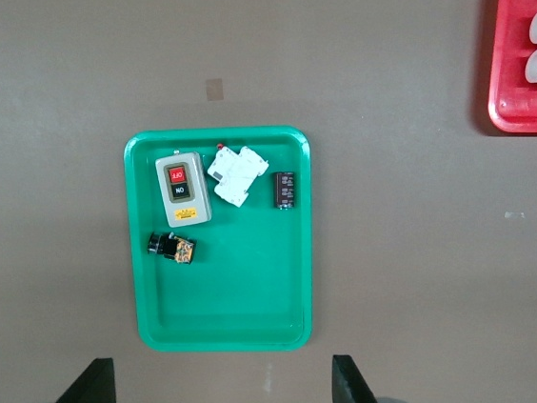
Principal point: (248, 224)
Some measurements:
How many centimeters is the white breaker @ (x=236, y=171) from the camera along each axis? The axes are x right, y down, z forward; give signed x, y, z.
Answer:
(-1.7, -7.2, 50.8)
